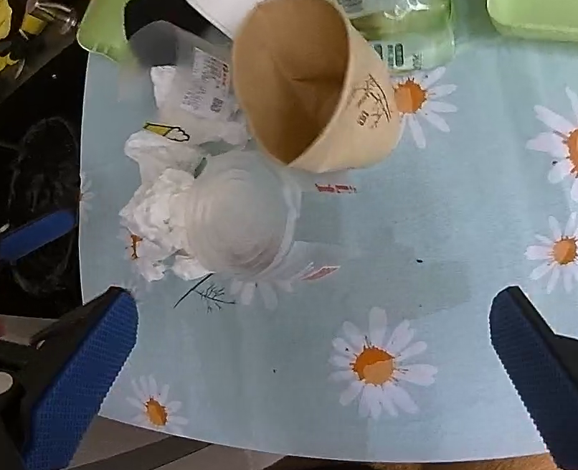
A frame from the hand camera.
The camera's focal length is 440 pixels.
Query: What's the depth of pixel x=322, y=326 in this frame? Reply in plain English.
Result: Roughly 239 millimeters.
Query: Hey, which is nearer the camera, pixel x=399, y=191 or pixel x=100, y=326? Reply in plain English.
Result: Pixel x=100, y=326 is nearer.
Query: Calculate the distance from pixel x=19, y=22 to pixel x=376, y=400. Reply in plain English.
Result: Around 588 millimeters.
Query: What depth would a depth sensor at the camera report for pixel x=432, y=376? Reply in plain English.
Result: Maybe 206 millimeters.
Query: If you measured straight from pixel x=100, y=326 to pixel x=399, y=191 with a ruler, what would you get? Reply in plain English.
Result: Close to 166 millimeters.
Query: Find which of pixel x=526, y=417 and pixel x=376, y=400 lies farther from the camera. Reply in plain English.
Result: I'd go with pixel x=376, y=400.
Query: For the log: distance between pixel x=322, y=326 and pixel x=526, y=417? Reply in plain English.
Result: Around 120 millimeters.
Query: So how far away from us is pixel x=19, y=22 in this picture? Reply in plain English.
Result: 452 millimeters.
